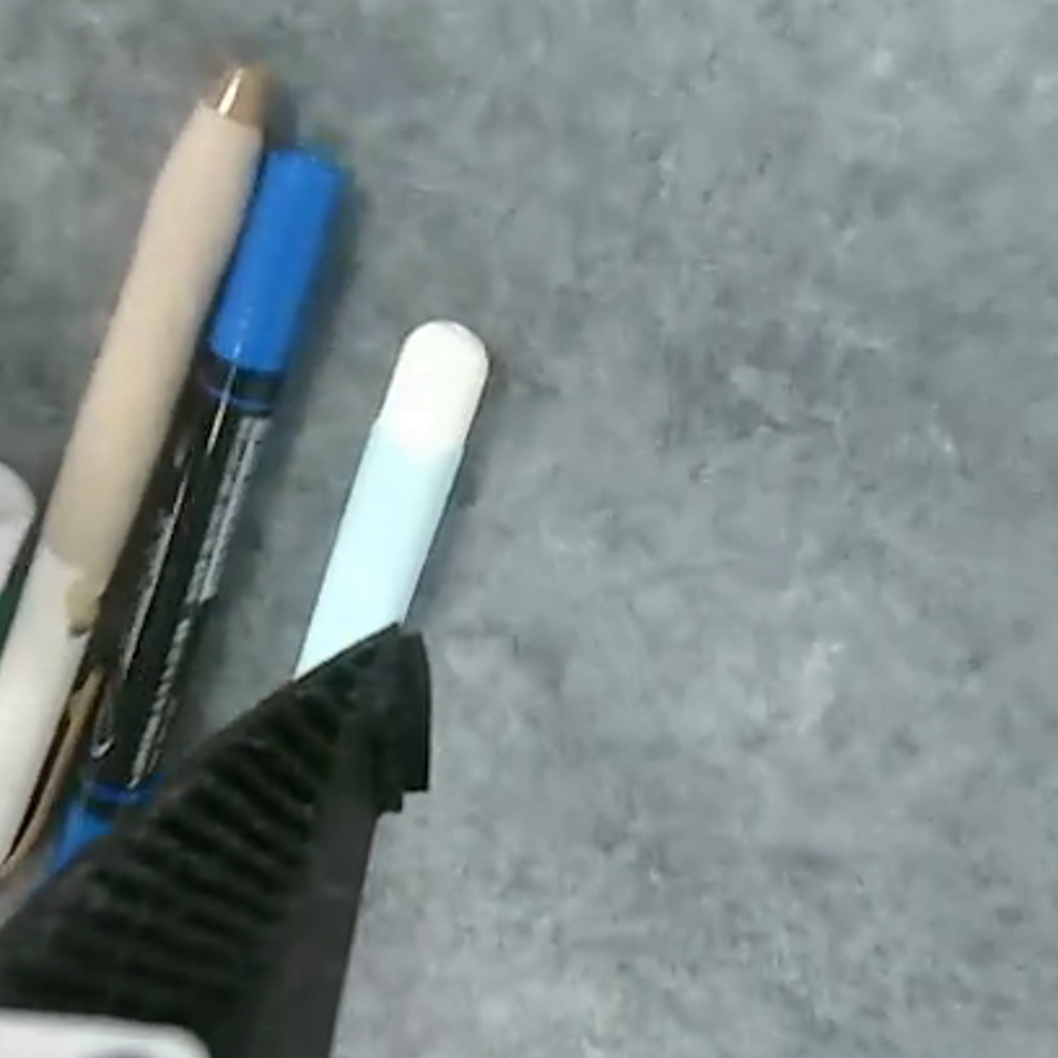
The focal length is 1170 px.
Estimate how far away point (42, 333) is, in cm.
15.0
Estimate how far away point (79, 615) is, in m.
0.157
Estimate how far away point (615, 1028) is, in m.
0.198
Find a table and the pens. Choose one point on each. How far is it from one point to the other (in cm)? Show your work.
Table: pixel (864, 291), depth: about 14.2 cm
Pens: pixel (255, 343), depth: about 14.0 cm
Difference across the image: about 7.3 cm
Depth difference = 14.2 - 14.0 = 0.2 cm
Distance = sqrt(difference across the image^2 + depth difference^2) = sqrt(7.3^2 + 0.2^2) = 7.3 cm
